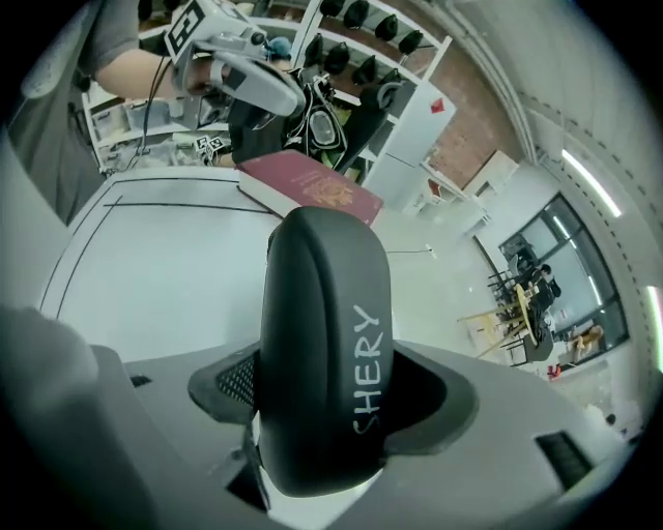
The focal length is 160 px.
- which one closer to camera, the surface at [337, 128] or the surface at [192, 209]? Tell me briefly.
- Closer: the surface at [192, 209]
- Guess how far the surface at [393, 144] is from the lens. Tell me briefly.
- That's 129.8 cm.
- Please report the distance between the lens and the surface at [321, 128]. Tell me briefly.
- Roughly 52.5 cm.
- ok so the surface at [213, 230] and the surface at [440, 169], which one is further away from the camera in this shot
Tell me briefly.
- The surface at [440, 169], it's more distant.
